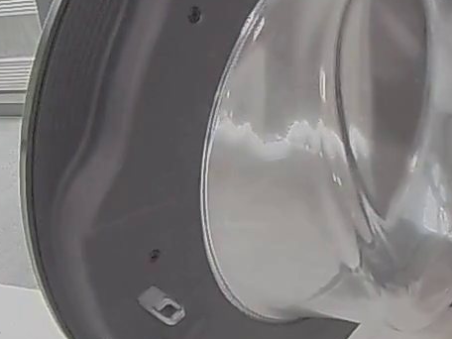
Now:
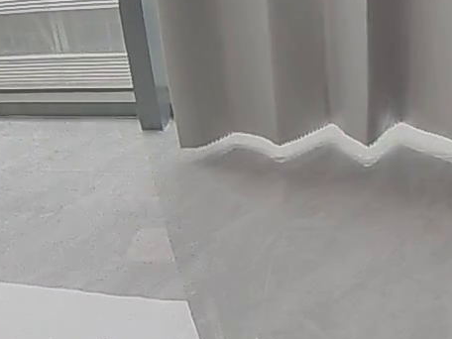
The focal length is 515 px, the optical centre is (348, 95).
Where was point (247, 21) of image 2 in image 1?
hidden
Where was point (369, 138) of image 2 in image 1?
[271, 134]
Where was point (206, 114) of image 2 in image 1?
hidden
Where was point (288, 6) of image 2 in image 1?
hidden
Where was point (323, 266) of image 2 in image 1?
hidden
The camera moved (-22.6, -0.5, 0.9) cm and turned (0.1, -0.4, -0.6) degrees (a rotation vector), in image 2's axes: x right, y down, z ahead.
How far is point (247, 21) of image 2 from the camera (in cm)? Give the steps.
Match in image 1: hidden, so can't triangulate
Depth by eye: about 112.0 cm
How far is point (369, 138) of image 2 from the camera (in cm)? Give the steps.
Match in image 1: (271, 134)
Lens distortion: small
With the camera's turn undone = (271, 134) rotated by (-0.1, 0.4, 0.6) degrees = (274, 134)
Disparity in x = 274 - 369 = -95 px
Pixels from centre = 274 - 348 = -74 px
Depth = (focal length * move right - pixels from centre * move ahead) / disparity = (515 * (-22.6) - (-74) * 0.9) / (-95) = (-11639 - (-66.6)) / (-95) = -11572.4 / (-95) = 121.8 cm
